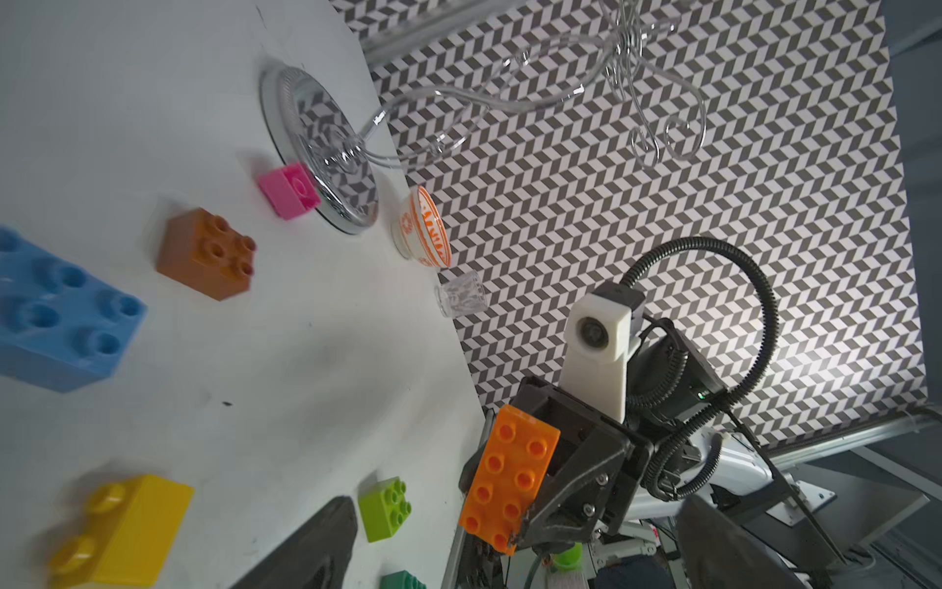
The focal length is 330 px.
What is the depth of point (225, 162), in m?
0.222
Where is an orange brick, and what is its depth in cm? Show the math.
Pixel: (521, 442)
Opposite edges: (478, 468), (537, 491)
Size in the image = √((537 - 478)² + (491 - 468)²) = 63 px
Real size ≈ 2.9 cm
Distance = focal length × real size / size in the image = 330 × 2.9 / 63 = 15.2 cm
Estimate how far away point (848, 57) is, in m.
0.603
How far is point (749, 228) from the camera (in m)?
0.652
